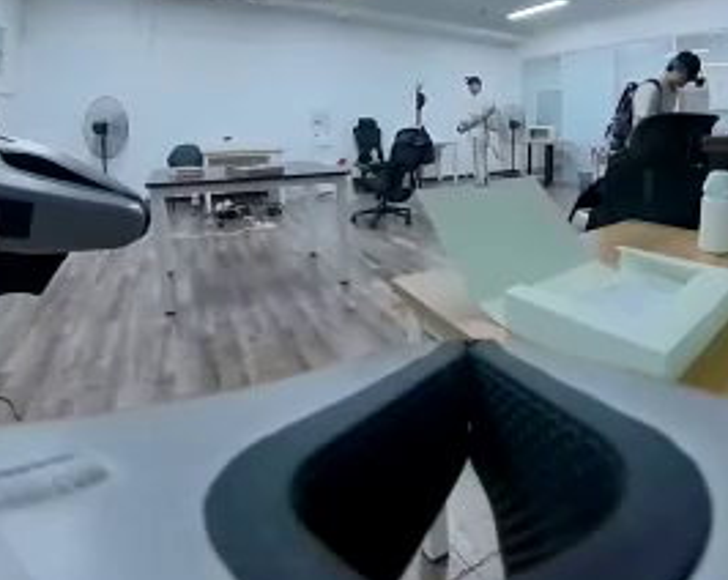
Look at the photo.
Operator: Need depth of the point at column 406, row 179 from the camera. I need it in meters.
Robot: Approximately 4.148 meters.
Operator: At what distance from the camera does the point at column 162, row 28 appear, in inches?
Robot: 184.7 inches or so.
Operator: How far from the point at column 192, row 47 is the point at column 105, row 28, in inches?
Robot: About 47.9 inches, straight-line.
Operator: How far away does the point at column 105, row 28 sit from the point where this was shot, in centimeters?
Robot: Its depth is about 446.9 centimeters.
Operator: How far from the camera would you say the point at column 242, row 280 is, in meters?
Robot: Roughly 3.068 meters.
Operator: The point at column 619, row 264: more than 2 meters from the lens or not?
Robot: nope
